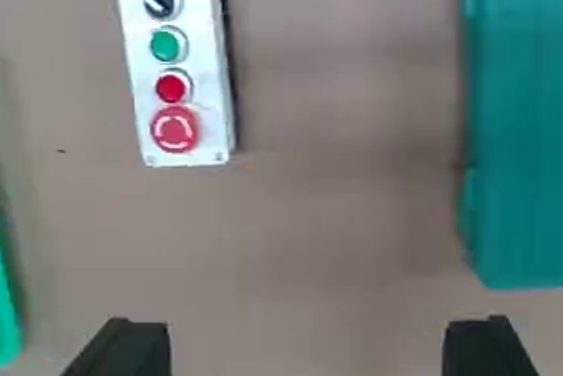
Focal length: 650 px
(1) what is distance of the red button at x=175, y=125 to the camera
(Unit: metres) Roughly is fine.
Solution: 0.50m
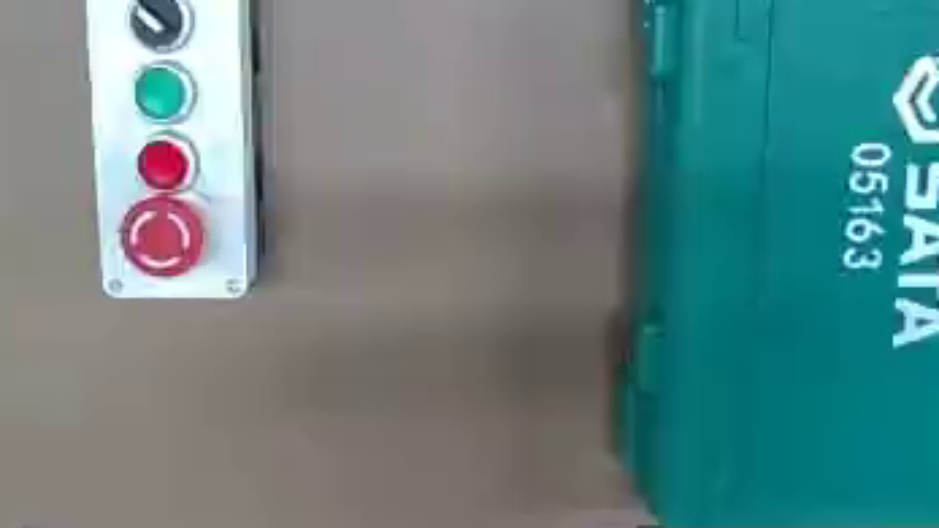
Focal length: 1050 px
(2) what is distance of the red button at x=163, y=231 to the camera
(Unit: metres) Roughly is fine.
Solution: 0.49m
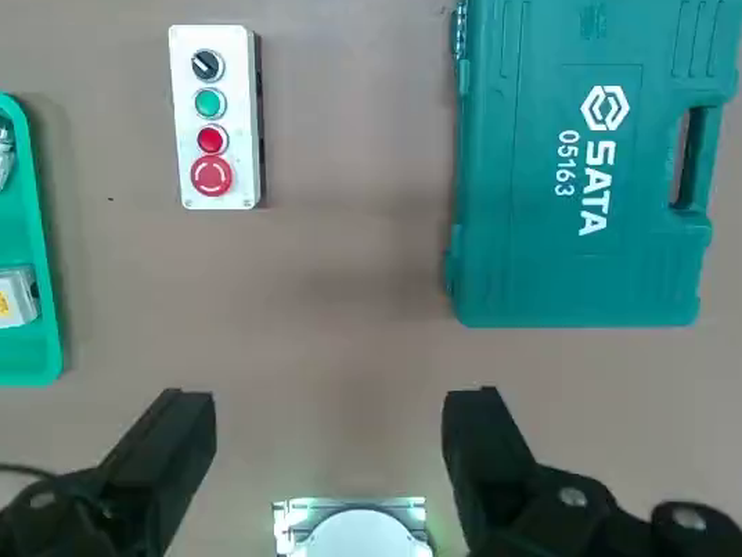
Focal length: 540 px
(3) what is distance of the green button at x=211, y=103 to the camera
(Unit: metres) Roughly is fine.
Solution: 0.49m
